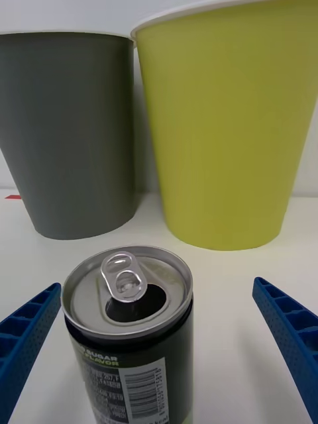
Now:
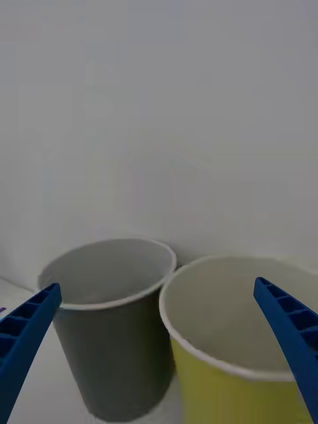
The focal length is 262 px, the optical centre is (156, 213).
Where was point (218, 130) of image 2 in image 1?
out of view
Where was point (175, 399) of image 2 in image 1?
[146, 217]
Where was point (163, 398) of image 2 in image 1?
[132, 219]
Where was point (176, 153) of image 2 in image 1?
out of view
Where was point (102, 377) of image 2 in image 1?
[64, 170]
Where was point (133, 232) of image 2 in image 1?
hidden
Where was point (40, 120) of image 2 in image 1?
out of view
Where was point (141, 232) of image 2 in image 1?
hidden
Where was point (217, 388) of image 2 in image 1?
[218, 60]
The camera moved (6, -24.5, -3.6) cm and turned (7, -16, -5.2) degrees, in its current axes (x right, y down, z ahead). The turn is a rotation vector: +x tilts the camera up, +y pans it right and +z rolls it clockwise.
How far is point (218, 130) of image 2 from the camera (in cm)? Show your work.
Same point in image 1: out of view, so can't triangulate
Estimated depth ≈ 36.3 cm
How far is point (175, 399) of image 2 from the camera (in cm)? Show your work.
Same point in image 1: (146, 217)
Lens distortion: too large to triangulate
Estimated depth ≈ 41.7 cm
